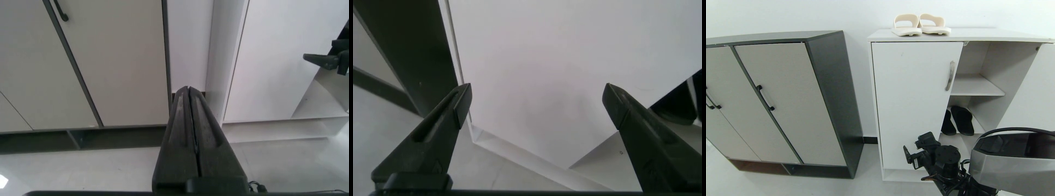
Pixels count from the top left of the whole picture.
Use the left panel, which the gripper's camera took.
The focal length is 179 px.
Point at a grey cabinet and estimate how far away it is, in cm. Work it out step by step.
Position in the image: (120, 60)
Edge pixels: (77, 64), (164, 58)
Size in pixels = √((164 − 77)² + (64 − 58)²) = 87 px
Actual size ≈ 18.9 cm
Depth = focal length × actual size ÷ size in pixels = 179 × 18.9 ÷ 87 = 38.9 cm
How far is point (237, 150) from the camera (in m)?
0.574
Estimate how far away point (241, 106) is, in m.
0.473
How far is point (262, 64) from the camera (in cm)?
38.8
